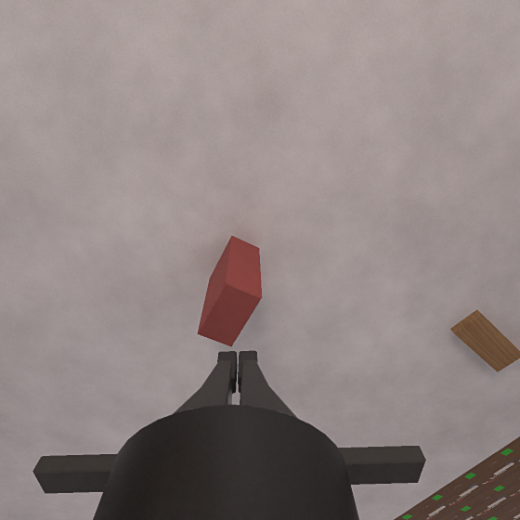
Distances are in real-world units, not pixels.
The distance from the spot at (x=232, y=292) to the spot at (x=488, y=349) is 0.266 m.
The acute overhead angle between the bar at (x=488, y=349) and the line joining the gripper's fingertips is 42 deg.
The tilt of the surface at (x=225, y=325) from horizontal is 0 deg.
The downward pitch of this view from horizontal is 63 deg.
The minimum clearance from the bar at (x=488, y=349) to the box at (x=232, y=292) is 0.197 m.
